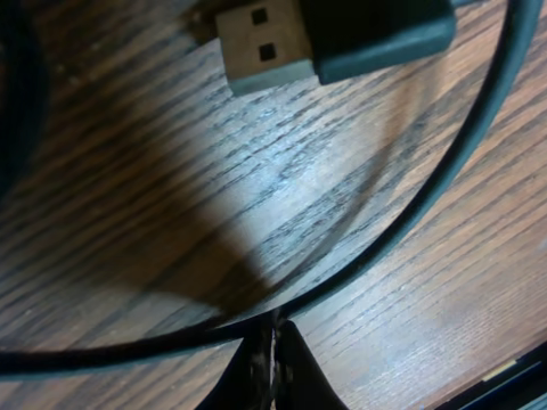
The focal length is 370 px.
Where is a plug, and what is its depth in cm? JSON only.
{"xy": [294, 40], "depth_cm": 4.9}
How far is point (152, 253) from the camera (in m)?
0.076
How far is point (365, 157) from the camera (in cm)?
8.0
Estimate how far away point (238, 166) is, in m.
0.071
